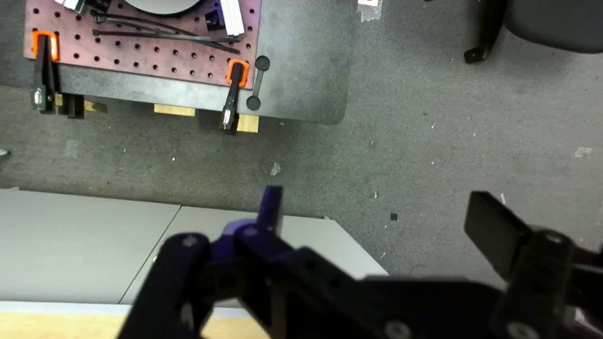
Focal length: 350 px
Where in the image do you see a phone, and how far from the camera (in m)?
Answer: I can't spot any phone.
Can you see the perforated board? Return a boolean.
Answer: True
